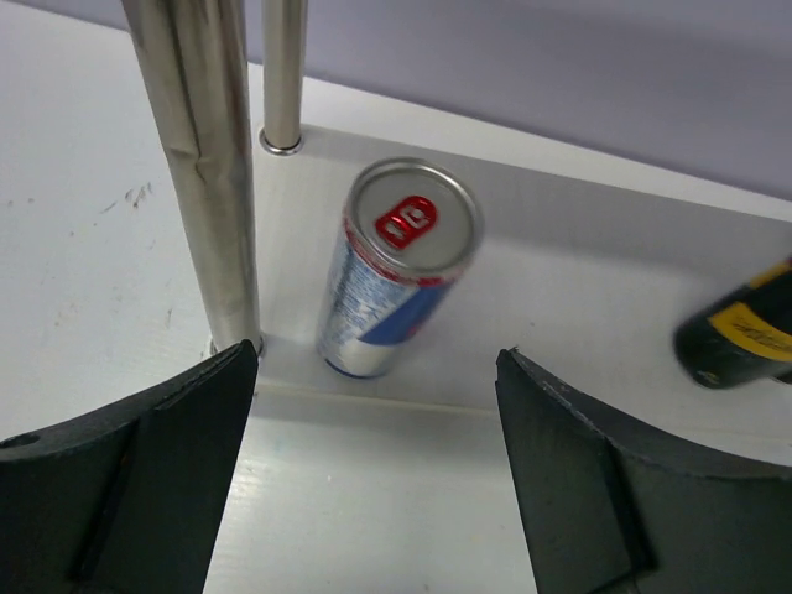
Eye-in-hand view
In a straight line, how far is the green bottle from the fingertips, in cm? Tell me briefly.
Answer:
The gap is 25.7 centimetres.
Sideways, where's the thin silver metal leg near (276, 21) compared to the fingertips, in cm? Tell me briefly.
Answer:
Roughly 6.0 centimetres to the left.
from the fingertips, is the blue-silver can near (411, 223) under 10 centimetres away
Write 1 for yes and 0 for no.
Answer:
1
From the tips of the fingers, how far forward along the approach axis is the thin silver metal leg near (276, 21), in cm? Tell me briefly.
Answer:
Still 19.6 centimetres.
